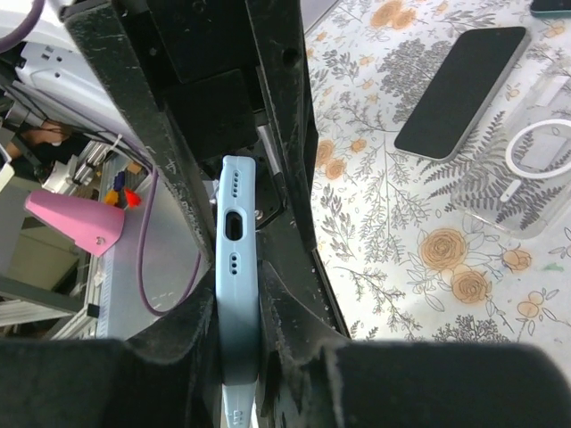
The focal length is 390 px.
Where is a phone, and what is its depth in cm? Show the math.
Pixel: (488, 48)
Edge pixels: (418, 155), (502, 27)
Apparent size = √((502 - 418)² + (155 - 27)²) = 153 px
Physical size ≈ 14.6 cm
Depth = focal length · physical size / apparent size = 390 · 14.6 / 153 = 37.2 cm
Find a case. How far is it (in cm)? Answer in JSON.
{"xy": [517, 202], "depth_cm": 31.1}
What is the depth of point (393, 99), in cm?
45.6
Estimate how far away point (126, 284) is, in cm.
76.9
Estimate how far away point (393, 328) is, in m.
0.344
